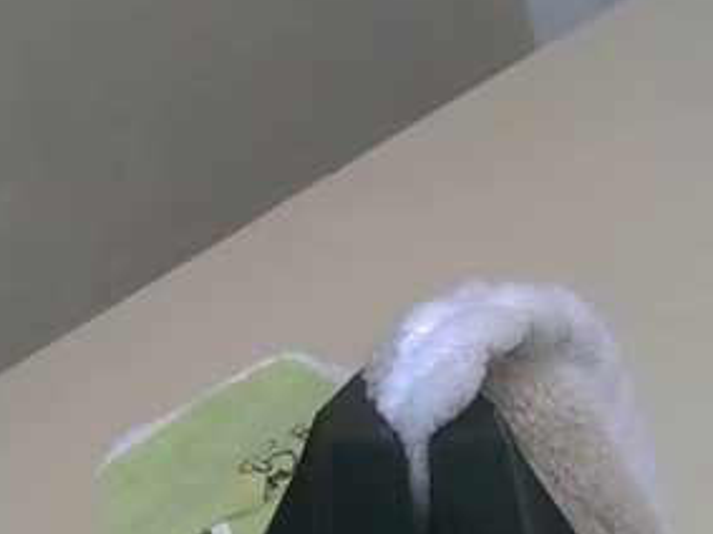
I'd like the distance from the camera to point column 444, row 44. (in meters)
1.040 meters

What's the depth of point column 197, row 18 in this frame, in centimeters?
90.5 centimeters

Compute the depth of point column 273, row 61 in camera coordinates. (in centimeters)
95.6 centimeters

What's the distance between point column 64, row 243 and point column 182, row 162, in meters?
0.135 meters

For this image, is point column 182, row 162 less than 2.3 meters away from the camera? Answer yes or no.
yes

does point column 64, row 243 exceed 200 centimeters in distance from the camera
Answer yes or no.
no

